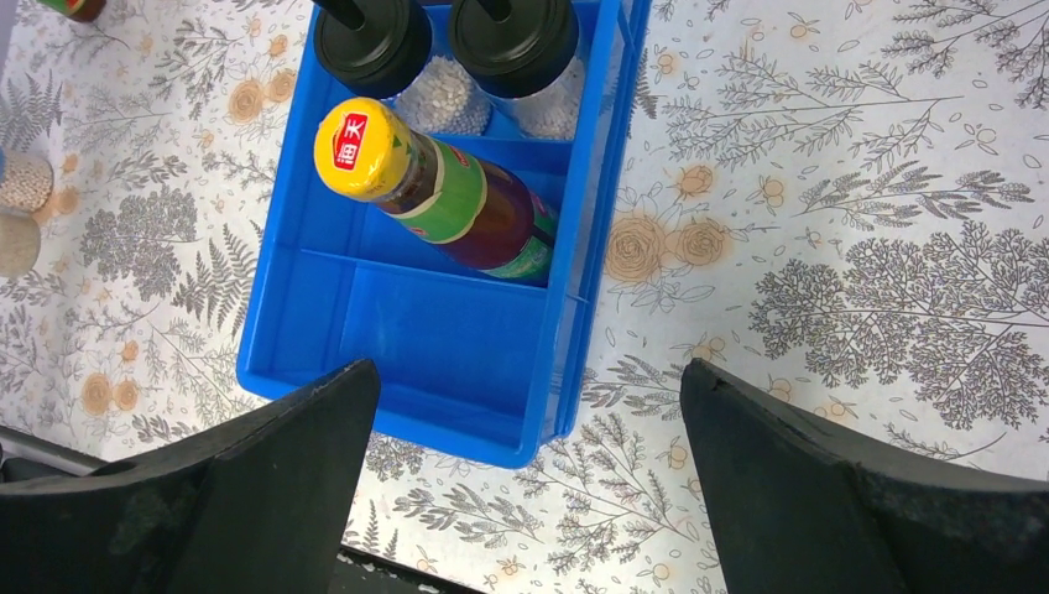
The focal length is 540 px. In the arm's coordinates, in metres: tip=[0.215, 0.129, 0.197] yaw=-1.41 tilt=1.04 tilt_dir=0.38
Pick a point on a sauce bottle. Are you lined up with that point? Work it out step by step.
Sauce bottle: at (449, 194)
Where the gripper would land if lowered straight down: (637, 369)
Error right in the picture ≈ -0.046 m
Error up in the picture ≈ 0.067 m
Picture right, in the arm's axes = (cos(yaw), sin(yaw)) = (cos(-1.41), sin(-1.41)) = (0.160, -0.987)
Picture up, in the arm's axes = (-sin(yaw), cos(yaw)) = (0.987, 0.160)
Move = error right × picture right + error up × picture up = -0.046 × (0.160, -0.987) + 0.067 × (0.987, 0.160) = (0.059, 0.056) m
Target = tip + move = (0.215, 0.129) + (0.059, 0.056) = (0.274, 0.185) m
Distance to move = √(0.059² + 0.056²) = 0.081 m
Lined up (within 0.02 m)? 0.081 ≥ 0.02, so no
